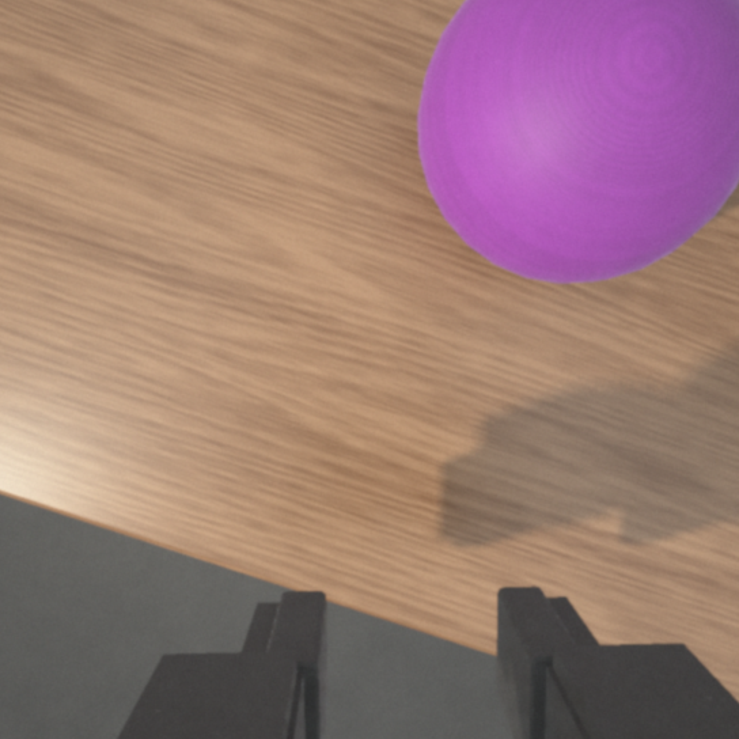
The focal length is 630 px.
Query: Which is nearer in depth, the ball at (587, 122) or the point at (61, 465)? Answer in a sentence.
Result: The ball at (587, 122) and the point at (61, 465) differ in depth, and the closer of them is the ball at (587, 122).
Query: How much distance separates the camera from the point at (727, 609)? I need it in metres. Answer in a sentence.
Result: Seen from the camera, the point at (727, 609) lies at a depth of 0.175 m.
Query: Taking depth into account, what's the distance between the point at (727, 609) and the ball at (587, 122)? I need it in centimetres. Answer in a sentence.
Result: Between the point at (727, 609) and the ball at (587, 122), the distance is 14.6 cm.
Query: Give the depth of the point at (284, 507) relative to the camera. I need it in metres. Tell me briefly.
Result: The depth of the point at (284, 507) is 0.170 m.
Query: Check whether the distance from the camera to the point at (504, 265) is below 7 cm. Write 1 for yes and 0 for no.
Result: 0
